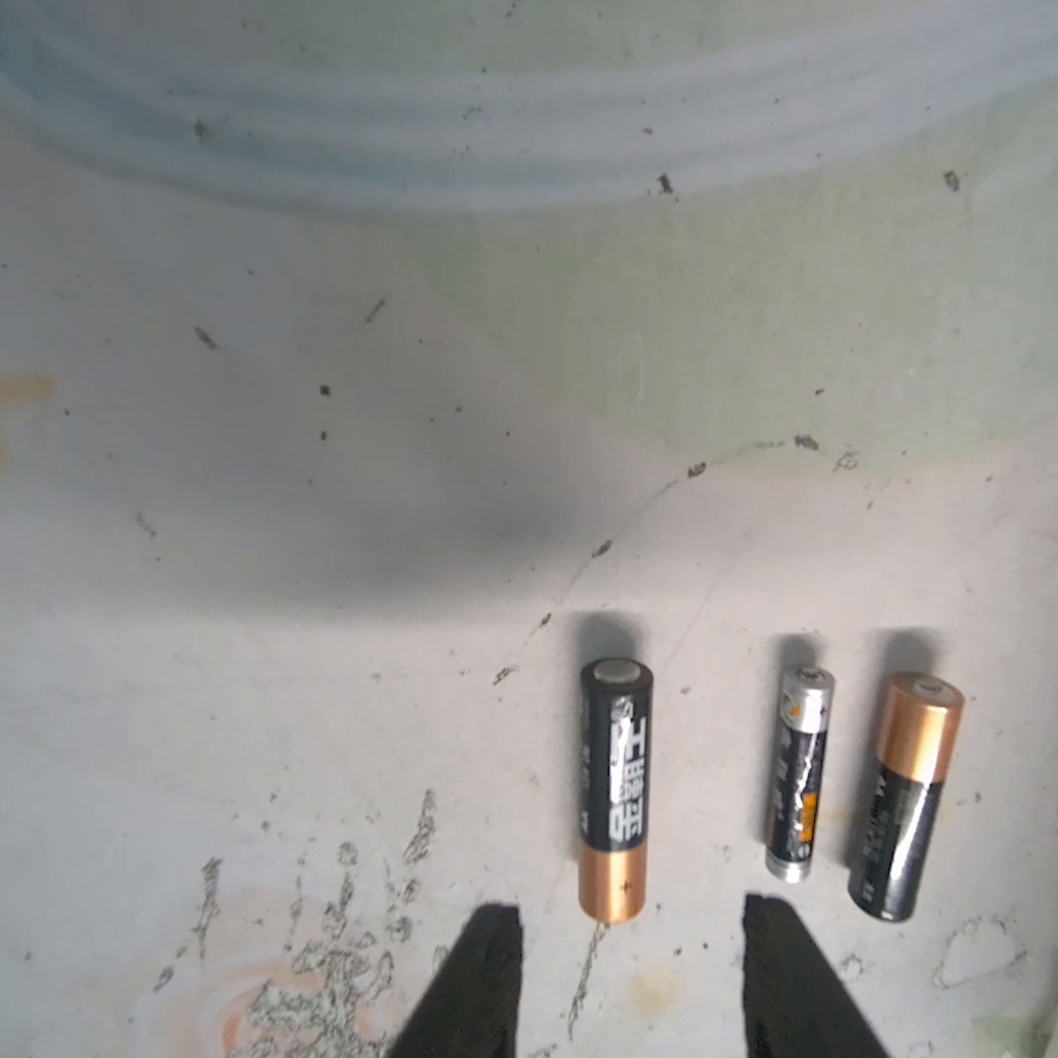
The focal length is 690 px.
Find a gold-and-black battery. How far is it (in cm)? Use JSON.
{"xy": [922, 705], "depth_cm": 13.4}
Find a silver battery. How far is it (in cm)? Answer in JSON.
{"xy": [806, 684], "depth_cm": 13.5}
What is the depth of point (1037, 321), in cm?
12.8
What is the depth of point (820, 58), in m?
0.113
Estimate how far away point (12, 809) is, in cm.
13.3
